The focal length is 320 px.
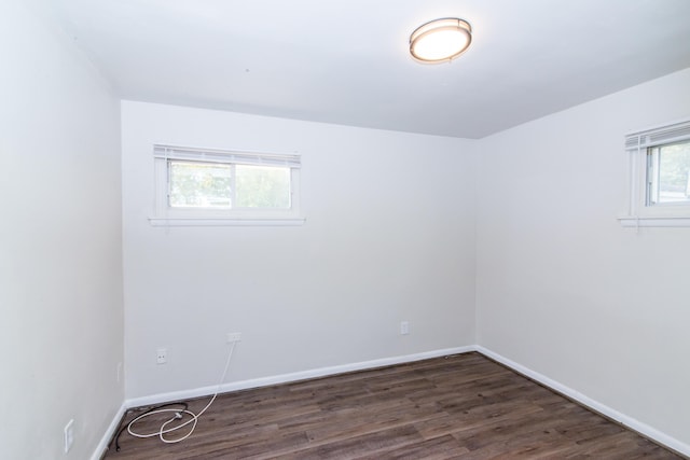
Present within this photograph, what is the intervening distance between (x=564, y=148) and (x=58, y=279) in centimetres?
346

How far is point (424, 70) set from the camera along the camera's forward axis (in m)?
1.94

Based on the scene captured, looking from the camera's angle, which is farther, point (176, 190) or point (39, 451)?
point (176, 190)

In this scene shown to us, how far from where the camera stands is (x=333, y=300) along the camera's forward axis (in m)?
2.98

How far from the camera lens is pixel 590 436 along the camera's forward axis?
2084 mm

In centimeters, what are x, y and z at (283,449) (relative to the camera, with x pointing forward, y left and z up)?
(197, 38, -137)

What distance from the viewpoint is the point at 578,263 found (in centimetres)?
253

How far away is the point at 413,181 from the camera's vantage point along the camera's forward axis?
10.8 ft

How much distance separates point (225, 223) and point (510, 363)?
2.98m

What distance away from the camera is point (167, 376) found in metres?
2.51

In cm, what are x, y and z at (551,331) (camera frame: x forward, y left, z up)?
(275, -178, -87)

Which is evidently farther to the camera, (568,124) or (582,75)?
(568,124)

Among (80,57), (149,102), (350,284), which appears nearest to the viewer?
(80,57)

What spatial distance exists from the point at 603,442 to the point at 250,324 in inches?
103

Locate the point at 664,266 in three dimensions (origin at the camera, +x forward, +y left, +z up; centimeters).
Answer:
(202, -203, -23)

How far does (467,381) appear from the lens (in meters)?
2.85

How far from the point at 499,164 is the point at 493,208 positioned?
1.49 feet

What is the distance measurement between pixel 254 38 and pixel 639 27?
6.17ft

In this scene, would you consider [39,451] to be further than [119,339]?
No

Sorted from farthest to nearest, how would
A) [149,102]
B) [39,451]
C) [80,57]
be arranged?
[149,102], [80,57], [39,451]

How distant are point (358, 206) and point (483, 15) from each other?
185 centimetres

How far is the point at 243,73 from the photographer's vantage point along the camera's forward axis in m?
1.99

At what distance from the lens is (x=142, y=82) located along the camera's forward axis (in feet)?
6.87
